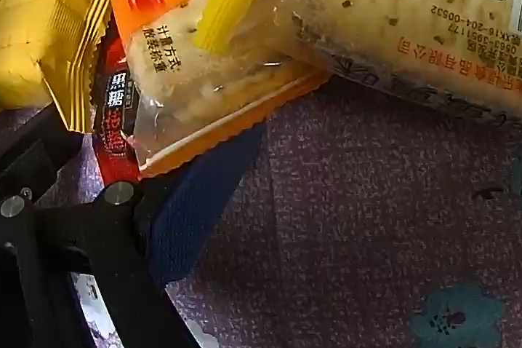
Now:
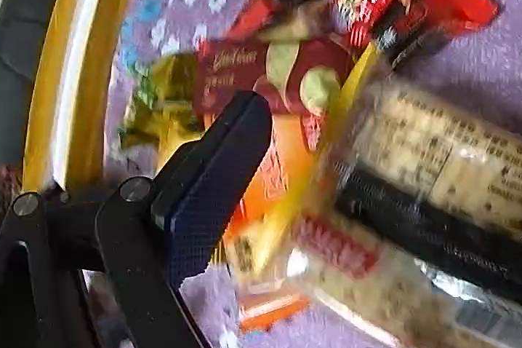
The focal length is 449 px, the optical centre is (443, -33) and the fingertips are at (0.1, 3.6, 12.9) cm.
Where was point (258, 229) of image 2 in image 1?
[181, 15]
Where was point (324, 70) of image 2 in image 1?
out of view
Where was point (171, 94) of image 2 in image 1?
out of view
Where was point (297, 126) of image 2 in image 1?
out of view
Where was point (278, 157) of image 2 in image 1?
out of view
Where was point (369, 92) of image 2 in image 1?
out of view
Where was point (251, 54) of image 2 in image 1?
out of view
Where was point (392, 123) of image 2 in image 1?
out of view
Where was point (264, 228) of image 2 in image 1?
[202, 0]
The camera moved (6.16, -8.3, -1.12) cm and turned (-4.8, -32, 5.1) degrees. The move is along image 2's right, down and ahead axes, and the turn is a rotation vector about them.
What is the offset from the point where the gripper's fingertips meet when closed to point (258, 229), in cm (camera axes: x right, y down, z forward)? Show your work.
Same point in image 1: (181, 15)
Lens distortion: too large to triangulate
Estimated depth ≈ 12.3 cm
Right of the camera ≈ -6.3 cm
Down from the camera ≈ 8.8 cm
From the fingertips = (right, down, depth) − fingertips = (-6.3, 8.8, 12.3) − (0.1, 3.6, 12.9) = (-6.4, 5.2, -0.6) cm
If I closed now, would that point be between the fingertips? no
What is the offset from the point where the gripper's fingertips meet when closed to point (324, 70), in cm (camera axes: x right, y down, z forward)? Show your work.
Same point in image 1: out of view, so can't triangulate
Estimated depth ≈ 14.6 cm
Right of the camera ≈ -4.1 cm
Down from the camera ≈ 3.5 cm
From the fingertips = (right, down, depth) − fingertips = (-4.1, 3.5, 14.6) − (0.1, 3.6, 12.9) = (-4.2, -0.1, 1.7) cm
If I closed now, would that point be between the fingertips? no
